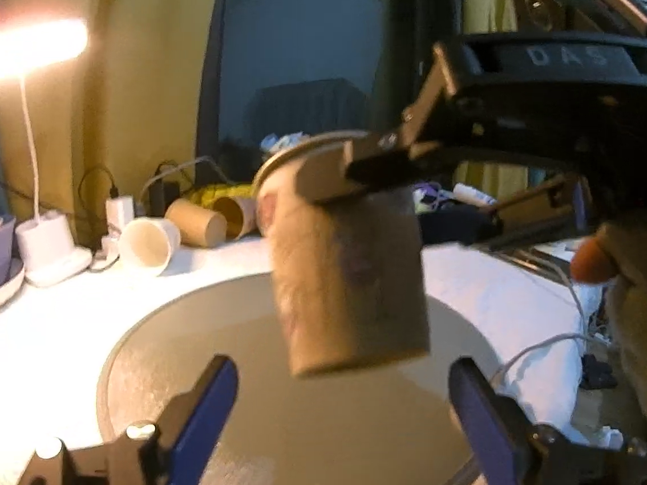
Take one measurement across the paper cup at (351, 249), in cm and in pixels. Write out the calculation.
Physical span ≈ 5.4 cm
Edges: (273, 267), (419, 235)
Span in the image = √((419 - 273)² + (267 - 235)²) = 149 px
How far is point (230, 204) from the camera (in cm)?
51.8
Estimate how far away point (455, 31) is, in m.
1.01
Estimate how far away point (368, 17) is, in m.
0.94
